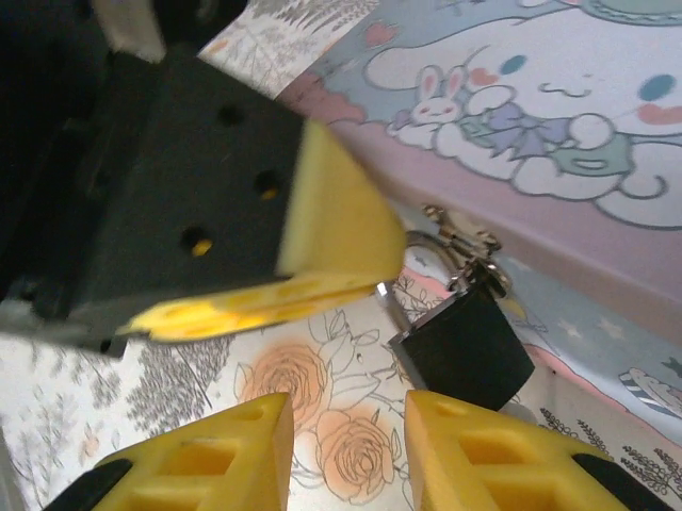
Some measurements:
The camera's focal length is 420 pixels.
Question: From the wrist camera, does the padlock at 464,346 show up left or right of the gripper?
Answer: The answer is right.

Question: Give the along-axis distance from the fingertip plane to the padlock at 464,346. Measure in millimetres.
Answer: 14 millimetres forward.

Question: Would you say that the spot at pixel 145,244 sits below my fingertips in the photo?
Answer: No.

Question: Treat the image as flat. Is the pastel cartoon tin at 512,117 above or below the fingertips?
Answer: In the image, the pastel cartoon tin at 512,117 is above the fingertips.

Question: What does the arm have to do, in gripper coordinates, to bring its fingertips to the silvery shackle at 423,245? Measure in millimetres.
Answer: The hand-frame displacement from the fingertips to the silvery shackle at 423,245 is 23 millimetres to the right, 22 millimetres up and 44 millimetres forward.

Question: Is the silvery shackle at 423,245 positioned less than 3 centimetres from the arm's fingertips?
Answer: No

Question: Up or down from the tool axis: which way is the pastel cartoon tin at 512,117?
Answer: To aim directly at the pastel cartoon tin at 512,117, the end effector must shift, in its own frame, up.

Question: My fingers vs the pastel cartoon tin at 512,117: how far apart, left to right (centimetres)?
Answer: Roughly 3.9 centimetres to the right for the pastel cartoon tin at 512,117.

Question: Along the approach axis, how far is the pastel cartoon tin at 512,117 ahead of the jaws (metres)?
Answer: 0.034 metres ahead.

